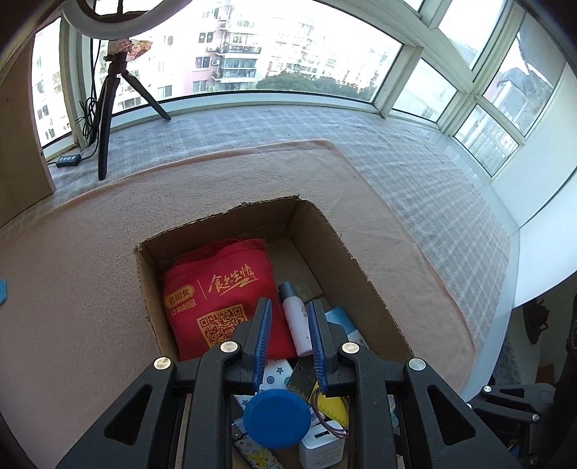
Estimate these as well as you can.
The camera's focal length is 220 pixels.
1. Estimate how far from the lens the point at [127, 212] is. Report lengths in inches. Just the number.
8.8
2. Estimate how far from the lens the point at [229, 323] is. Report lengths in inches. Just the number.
5.7
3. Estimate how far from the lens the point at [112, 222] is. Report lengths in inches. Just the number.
8.3
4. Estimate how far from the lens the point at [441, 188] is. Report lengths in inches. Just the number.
19.5
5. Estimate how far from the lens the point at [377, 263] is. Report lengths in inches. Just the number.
11.2
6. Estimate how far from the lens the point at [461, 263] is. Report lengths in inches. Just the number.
13.8
